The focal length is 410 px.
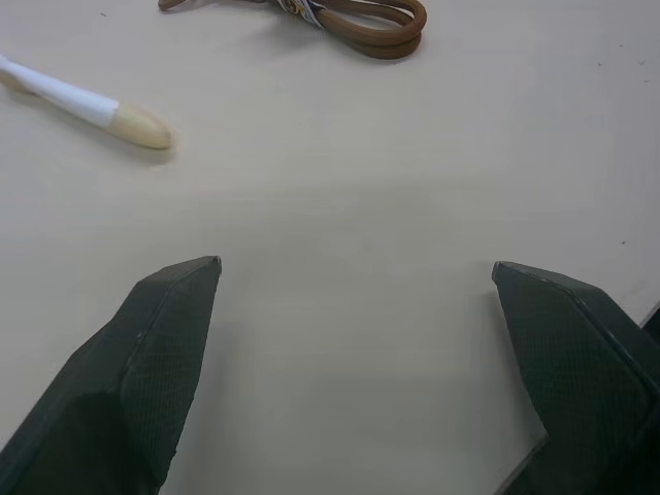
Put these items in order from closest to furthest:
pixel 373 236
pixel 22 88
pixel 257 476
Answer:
pixel 257 476, pixel 373 236, pixel 22 88

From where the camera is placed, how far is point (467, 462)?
8.5 cm

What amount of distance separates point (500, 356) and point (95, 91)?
0.180 m

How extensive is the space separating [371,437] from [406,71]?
126 millimetres

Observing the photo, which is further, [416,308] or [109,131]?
[109,131]

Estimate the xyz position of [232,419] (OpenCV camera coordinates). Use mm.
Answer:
(-21, 38, 89)

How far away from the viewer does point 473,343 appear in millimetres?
98

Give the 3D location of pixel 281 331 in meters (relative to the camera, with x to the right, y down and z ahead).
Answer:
(-0.012, 0.020, 0.101)

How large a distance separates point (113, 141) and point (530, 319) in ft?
0.487

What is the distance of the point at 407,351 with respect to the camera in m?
0.099

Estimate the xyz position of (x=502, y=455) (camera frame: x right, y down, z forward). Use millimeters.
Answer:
(37, 44, 85)

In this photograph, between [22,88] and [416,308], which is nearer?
[416,308]

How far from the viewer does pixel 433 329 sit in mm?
101

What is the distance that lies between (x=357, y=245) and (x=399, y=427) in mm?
48

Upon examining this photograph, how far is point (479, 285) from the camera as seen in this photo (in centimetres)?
10.6

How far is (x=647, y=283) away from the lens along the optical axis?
0.101 metres

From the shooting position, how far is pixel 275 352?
9.8cm

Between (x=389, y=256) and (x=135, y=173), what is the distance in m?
0.092

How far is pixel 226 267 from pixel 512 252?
0.077 m

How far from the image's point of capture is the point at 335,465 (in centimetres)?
8.6

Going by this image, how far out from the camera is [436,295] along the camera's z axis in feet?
0.346

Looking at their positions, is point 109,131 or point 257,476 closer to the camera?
point 257,476

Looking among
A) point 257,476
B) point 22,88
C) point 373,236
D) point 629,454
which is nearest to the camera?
point 629,454
